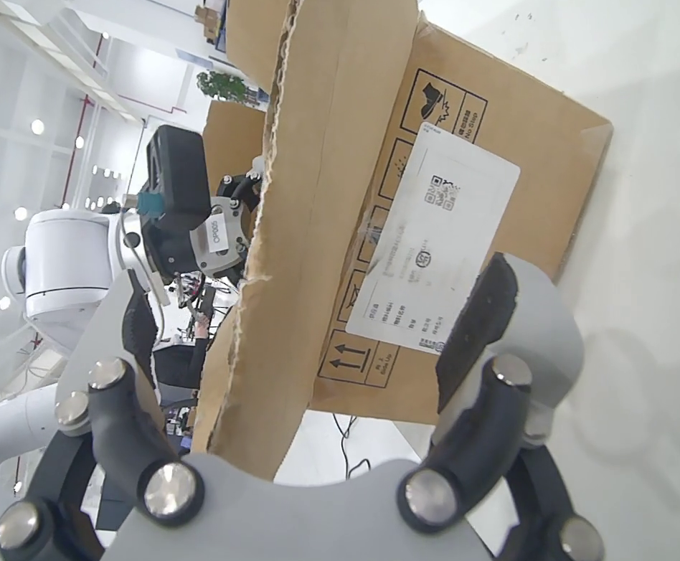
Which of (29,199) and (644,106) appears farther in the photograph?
(29,199)

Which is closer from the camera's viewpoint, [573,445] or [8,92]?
[573,445]

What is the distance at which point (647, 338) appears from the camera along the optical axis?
193mm

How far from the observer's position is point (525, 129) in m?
0.19

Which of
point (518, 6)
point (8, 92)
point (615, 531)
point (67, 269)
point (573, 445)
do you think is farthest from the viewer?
point (8, 92)

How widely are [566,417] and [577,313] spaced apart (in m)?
0.07

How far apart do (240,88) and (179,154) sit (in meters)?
6.60

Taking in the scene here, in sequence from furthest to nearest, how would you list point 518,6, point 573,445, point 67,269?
1. point 518,6
2. point 67,269
3. point 573,445

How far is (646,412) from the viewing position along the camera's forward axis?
18.6cm

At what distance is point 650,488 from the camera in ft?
0.58

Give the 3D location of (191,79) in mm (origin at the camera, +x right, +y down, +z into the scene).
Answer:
(-3081, -4118, 6502)

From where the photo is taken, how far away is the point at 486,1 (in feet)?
1.23

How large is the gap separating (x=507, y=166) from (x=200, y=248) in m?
0.24

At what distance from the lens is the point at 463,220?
0.636 ft

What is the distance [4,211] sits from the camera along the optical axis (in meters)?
5.46

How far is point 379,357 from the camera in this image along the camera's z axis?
23.2 cm

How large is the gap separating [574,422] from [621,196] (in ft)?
0.47

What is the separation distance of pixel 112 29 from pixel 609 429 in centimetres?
694.7

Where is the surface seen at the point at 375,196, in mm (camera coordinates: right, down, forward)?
(16, -43, 177)

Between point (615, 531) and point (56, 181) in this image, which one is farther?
point (56, 181)

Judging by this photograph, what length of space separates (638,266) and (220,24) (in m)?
6.17

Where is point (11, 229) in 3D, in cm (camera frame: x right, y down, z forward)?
(-622.0, -94.0, 568.2)

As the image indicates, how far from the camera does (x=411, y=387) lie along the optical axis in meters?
0.25
